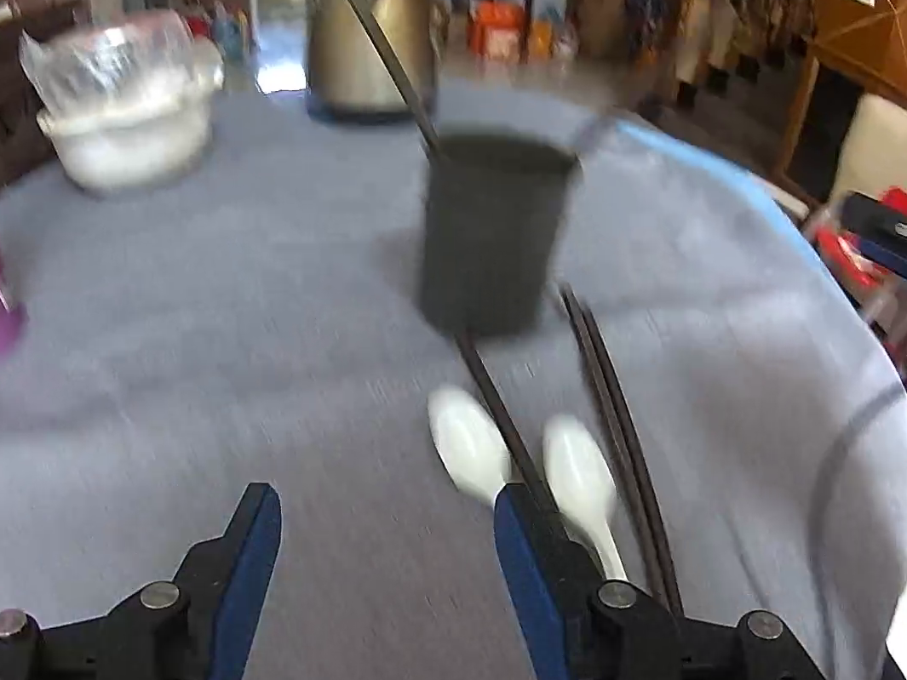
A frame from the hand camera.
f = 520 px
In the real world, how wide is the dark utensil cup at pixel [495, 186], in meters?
About 0.063 m across.
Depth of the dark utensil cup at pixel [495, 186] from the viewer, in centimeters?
About 21.0 cm from the camera.
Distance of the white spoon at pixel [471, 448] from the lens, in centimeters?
About 21.4 cm.
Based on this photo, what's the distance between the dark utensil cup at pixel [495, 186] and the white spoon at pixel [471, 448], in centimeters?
My estimate is 11.1 cm.
